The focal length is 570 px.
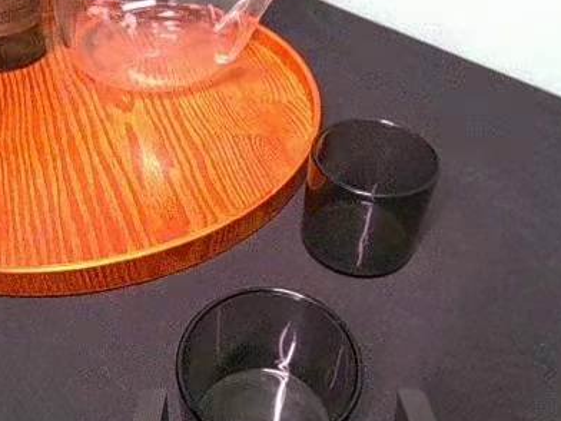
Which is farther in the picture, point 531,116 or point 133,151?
point 531,116

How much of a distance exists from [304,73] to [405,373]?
0.807 feet

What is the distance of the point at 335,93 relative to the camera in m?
0.436

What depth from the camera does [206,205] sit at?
0.327 m

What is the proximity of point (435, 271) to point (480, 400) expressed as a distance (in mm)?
77

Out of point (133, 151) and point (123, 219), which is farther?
point (133, 151)

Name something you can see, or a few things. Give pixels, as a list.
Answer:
- dark smoked glass [268,380]

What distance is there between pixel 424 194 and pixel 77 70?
29.4 cm

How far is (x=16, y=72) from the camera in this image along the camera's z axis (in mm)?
425

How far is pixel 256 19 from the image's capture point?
382 mm

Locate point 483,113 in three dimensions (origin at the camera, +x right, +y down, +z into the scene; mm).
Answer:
(150, -72, 427)

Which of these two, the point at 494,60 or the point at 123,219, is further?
the point at 494,60

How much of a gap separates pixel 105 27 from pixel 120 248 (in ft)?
0.547

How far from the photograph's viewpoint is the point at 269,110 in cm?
40.4

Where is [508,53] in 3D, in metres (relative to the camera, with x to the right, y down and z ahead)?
(0.188, -0.129, 0.476)

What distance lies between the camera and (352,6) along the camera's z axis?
55.7 centimetres

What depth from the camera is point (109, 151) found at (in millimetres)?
361

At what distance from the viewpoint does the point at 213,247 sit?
11.70 inches
